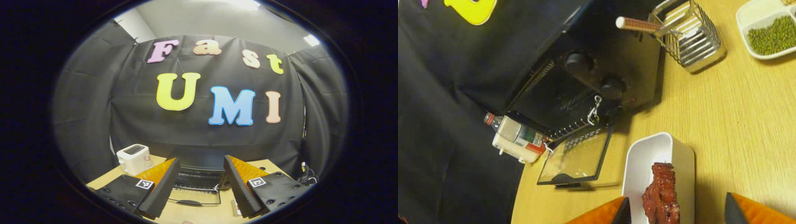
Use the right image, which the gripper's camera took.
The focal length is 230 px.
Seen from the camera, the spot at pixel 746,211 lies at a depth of 9.3 cm.
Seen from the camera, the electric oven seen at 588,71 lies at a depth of 30.7 cm.
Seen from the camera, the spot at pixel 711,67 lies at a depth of 27.6 cm.
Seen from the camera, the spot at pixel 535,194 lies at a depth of 63.0 cm.
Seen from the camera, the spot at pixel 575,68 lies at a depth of 30.3 cm.
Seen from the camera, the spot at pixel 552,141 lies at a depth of 52.4 cm.
